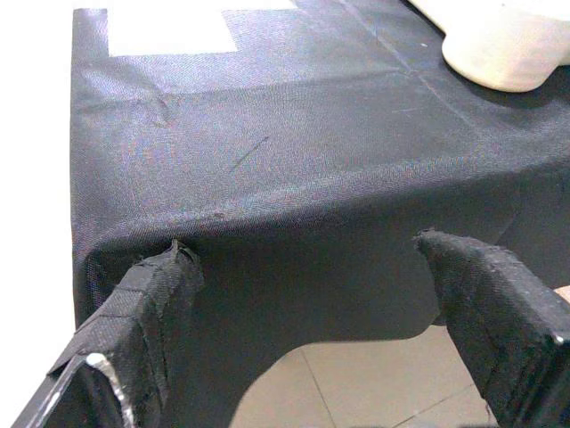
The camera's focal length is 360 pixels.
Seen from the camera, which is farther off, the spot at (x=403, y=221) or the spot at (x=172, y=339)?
spot at (x=403, y=221)
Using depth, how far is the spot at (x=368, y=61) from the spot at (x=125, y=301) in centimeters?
19.3
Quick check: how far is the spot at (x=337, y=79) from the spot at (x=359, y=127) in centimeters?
4.1
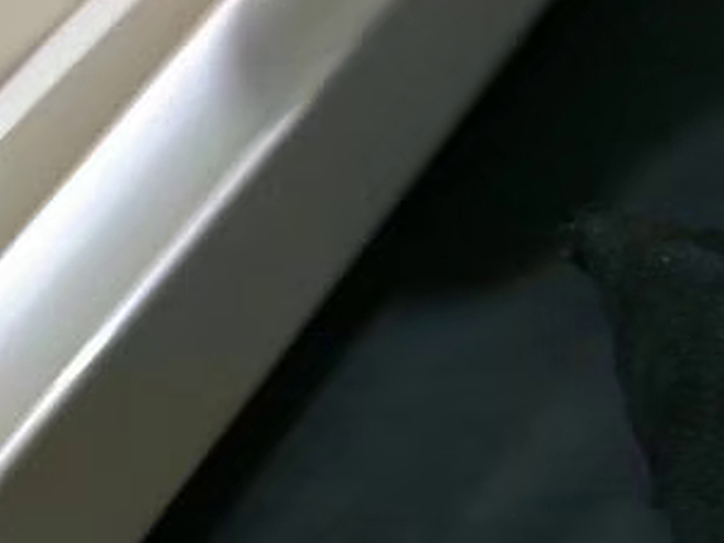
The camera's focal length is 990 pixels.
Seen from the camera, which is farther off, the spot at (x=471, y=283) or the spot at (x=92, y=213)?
spot at (x=471, y=283)
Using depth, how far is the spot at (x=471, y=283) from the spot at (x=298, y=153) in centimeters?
3.7
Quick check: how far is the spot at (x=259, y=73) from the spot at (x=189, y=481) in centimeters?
6.5
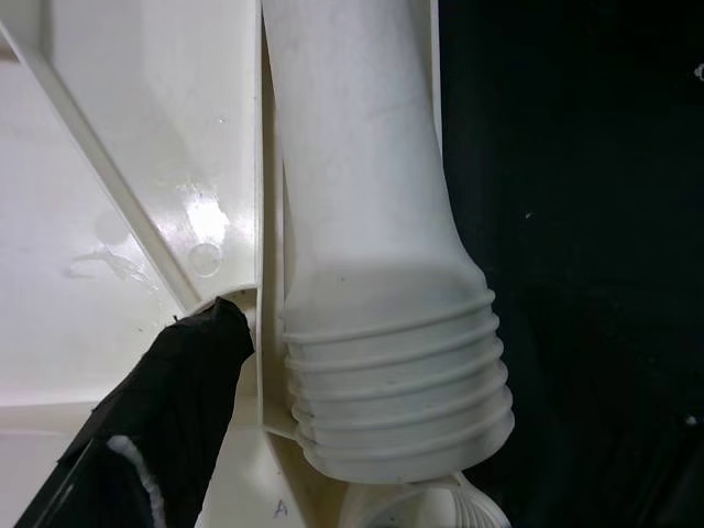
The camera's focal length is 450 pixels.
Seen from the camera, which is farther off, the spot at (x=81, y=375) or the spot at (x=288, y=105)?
spot at (x=81, y=375)
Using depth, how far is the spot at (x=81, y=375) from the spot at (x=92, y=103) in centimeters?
9.1
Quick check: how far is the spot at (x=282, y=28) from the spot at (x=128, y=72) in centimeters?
7.9
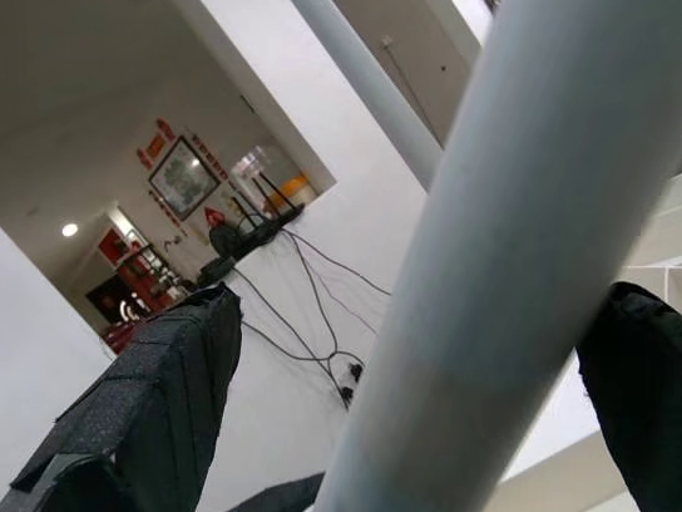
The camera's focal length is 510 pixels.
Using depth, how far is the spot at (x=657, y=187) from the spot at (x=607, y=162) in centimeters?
1.2
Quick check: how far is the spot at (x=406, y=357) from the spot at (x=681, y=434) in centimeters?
3.9
